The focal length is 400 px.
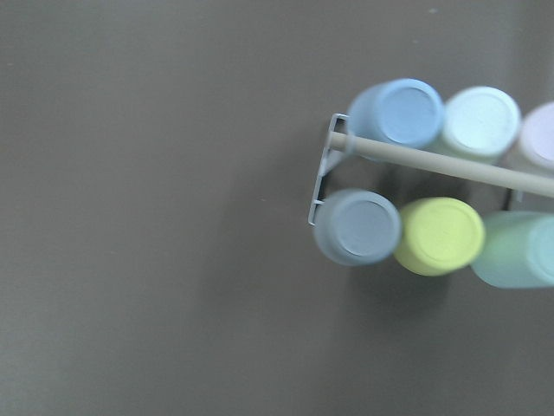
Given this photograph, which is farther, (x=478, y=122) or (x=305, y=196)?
(x=305, y=196)

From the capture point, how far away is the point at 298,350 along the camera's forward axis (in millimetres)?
466

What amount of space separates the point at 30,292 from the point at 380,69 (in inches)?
19.16

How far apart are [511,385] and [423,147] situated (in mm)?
328

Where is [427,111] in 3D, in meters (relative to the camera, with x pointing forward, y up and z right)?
(0.310, 0.076, 0.115)

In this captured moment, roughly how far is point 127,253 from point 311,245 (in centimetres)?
21.5

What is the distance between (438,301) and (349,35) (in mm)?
328

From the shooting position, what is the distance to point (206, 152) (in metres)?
0.474

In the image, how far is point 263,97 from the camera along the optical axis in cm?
47.4

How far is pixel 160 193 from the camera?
1.550 ft

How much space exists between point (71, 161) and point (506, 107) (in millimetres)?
452

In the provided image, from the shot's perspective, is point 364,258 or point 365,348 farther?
point 365,348

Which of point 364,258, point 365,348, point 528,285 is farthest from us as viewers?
point 365,348

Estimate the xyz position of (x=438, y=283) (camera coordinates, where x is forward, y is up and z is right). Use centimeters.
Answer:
(46.7, -8.5, 18.7)

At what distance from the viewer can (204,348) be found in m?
0.467

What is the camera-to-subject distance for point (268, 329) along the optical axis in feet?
1.532

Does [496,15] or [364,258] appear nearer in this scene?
[364,258]

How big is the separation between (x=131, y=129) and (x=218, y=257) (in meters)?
0.183

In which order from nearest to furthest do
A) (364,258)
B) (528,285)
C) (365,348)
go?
(364,258)
(528,285)
(365,348)

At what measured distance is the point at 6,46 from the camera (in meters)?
0.480

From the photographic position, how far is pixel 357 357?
1.526 feet

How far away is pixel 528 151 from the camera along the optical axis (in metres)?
0.323

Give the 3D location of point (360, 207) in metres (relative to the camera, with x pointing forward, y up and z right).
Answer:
(0.311, 0.002, 0.064)
